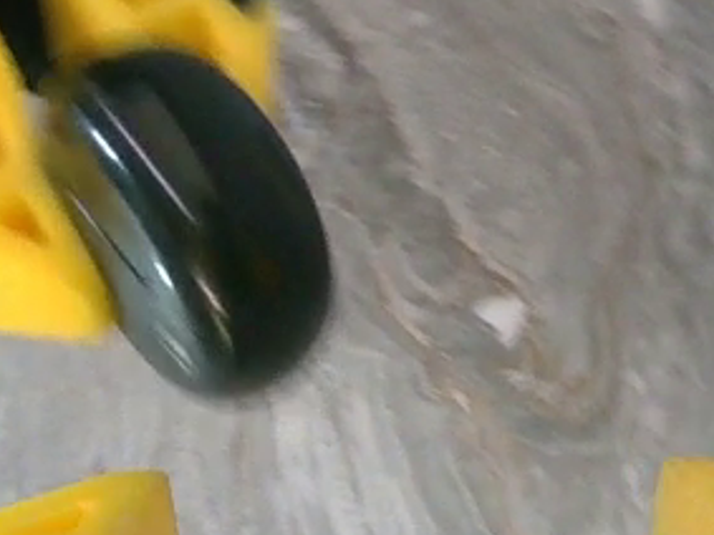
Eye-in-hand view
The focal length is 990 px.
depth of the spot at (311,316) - 12.0 centimeters.
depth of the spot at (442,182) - 42.9 centimeters.
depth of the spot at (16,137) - 13.1 centimeters.
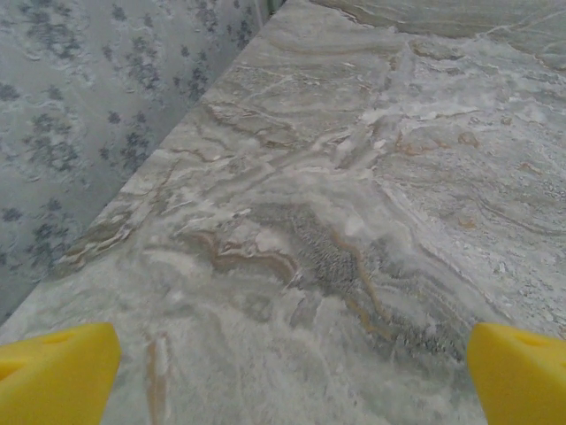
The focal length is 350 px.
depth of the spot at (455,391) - 15.5 centimeters.
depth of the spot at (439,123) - 26.0 centimeters.
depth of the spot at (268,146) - 27.4 centimeters.
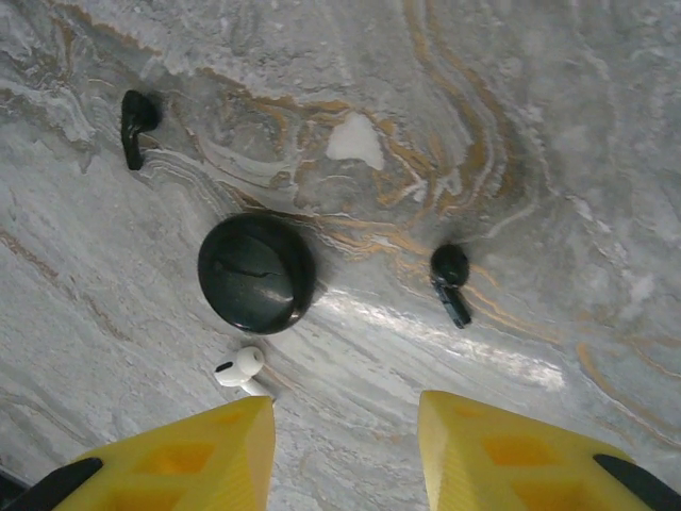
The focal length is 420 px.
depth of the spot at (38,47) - 18.0 centimeters.
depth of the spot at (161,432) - 7.3 centimeters.
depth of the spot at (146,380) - 22.7 centimeters.
